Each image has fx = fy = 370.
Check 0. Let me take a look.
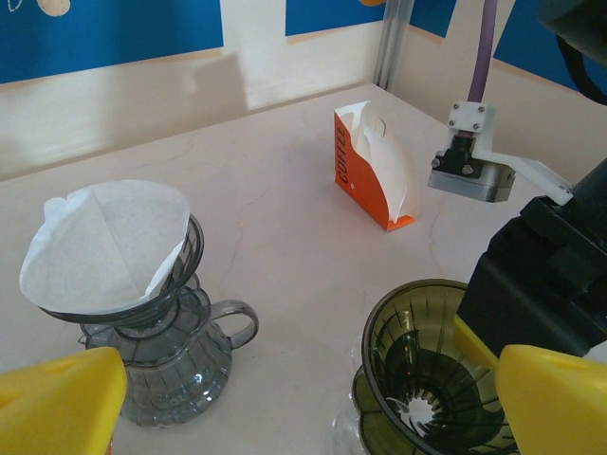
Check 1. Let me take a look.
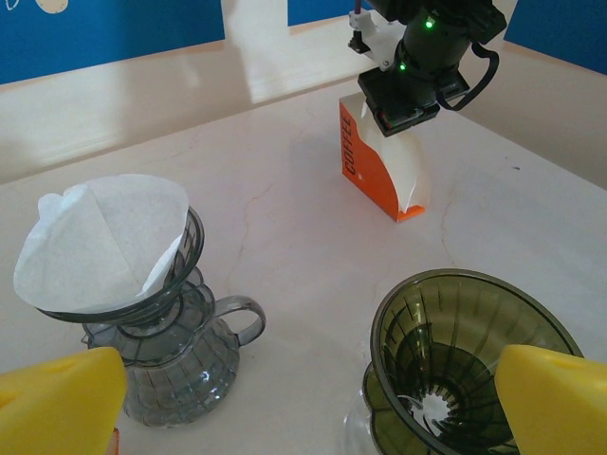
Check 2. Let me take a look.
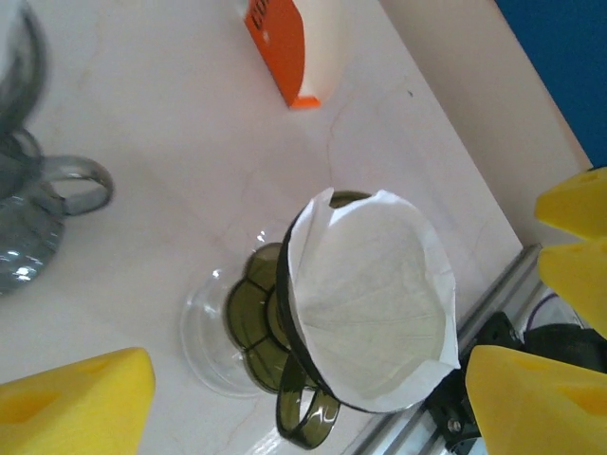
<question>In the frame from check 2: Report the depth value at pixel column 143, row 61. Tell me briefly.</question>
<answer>The camera is 356 millimeters from pixel column 143, row 61.</answer>
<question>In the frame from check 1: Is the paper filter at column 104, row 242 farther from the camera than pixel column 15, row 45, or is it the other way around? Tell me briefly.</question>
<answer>Pixel column 15, row 45 is the more distant one.</answer>
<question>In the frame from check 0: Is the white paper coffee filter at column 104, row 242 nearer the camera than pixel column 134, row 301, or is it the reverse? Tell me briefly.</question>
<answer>That's pixel column 134, row 301.</answer>
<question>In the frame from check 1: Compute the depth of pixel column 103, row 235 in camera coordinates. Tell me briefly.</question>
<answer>254 millimeters, roughly.</answer>
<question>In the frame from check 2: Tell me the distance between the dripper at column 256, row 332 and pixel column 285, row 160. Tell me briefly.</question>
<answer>It's about 232 millimeters.</answer>
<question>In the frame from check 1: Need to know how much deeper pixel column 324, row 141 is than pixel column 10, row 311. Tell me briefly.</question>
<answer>244 millimeters farther.</answer>
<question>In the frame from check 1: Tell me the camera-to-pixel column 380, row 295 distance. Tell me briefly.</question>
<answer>It's roughly 416 millimeters from the lens.</answer>
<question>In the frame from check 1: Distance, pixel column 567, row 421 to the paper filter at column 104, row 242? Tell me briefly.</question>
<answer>Somewhere around 263 millimeters.</answer>
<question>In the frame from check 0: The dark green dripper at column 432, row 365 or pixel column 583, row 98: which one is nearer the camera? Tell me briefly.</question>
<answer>That would be the dark green dripper at column 432, row 365.</answer>
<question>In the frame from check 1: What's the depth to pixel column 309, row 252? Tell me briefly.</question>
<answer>About 459 millimeters.</answer>
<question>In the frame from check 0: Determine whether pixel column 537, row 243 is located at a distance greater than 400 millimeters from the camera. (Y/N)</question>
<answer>N</answer>
